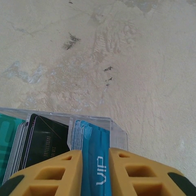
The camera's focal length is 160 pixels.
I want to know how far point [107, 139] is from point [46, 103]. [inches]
3.7
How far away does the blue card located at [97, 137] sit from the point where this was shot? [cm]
13.1
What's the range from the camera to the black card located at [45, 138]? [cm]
11.5
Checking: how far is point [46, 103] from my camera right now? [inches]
7.6
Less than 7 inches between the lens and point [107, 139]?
Yes
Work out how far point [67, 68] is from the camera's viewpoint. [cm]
21.5
